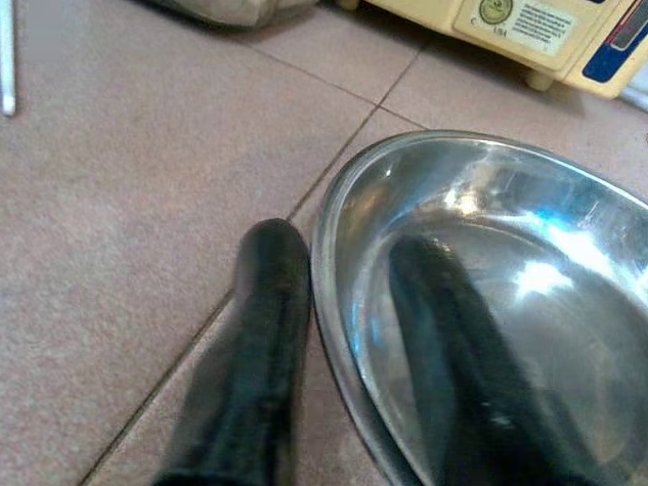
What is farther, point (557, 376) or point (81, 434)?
point (557, 376)

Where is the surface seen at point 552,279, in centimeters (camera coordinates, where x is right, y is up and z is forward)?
(9.6, -1.6, 17.2)

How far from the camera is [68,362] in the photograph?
0.326 feet

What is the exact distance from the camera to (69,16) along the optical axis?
0.666 ft

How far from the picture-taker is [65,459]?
0.087 m

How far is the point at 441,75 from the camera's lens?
0.282m

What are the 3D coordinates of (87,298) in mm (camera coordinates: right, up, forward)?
(-64, -15, 111)

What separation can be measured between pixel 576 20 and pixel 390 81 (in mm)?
120

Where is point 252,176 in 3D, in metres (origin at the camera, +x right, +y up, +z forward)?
(-0.028, 0.026, 0.161)

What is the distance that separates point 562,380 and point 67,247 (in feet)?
0.541

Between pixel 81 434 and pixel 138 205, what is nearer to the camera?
pixel 81 434

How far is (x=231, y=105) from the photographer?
0.189 m

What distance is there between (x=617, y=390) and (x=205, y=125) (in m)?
0.187

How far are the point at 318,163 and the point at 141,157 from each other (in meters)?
0.070

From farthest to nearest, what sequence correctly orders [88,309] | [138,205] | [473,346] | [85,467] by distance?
[138,205], [88,309], [85,467], [473,346]

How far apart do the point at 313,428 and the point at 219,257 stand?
59 millimetres

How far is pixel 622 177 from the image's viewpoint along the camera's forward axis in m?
0.259

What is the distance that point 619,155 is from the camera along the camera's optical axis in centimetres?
28.0

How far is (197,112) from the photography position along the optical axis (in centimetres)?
17.9

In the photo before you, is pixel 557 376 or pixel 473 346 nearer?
pixel 473 346

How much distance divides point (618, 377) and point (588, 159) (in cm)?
16.4

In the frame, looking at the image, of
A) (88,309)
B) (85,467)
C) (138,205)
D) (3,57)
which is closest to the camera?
(85,467)

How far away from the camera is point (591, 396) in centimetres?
13.9
